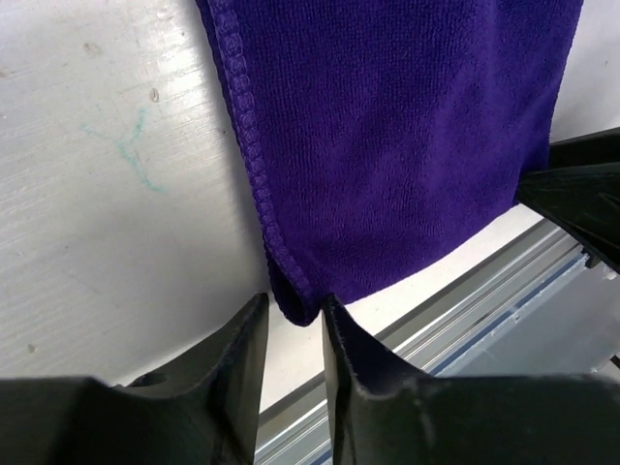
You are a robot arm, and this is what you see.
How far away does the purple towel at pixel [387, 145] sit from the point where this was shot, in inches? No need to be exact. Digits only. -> 5
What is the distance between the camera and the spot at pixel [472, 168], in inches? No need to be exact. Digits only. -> 6
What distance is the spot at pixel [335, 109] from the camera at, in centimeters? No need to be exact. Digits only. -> 12
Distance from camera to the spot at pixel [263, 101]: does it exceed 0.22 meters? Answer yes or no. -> no
